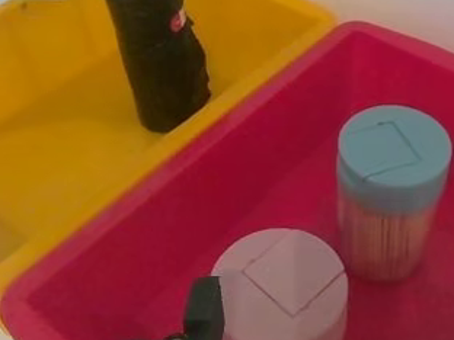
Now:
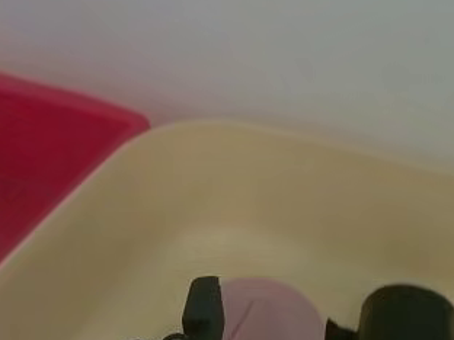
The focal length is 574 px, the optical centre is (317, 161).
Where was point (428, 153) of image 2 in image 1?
out of view
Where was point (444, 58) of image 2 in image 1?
out of view
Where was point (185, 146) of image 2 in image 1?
out of view
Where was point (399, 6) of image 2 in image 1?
out of view
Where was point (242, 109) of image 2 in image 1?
out of view
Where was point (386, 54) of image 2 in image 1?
out of view
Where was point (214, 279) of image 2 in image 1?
on the gripper
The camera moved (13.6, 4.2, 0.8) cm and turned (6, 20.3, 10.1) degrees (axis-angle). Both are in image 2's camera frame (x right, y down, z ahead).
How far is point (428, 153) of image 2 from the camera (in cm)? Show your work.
Match in image 1: out of view, so can't triangulate
Estimated depth: about 33.9 cm
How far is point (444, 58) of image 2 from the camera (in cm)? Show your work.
Match in image 1: out of view, so can't triangulate
Estimated depth: about 30.3 cm
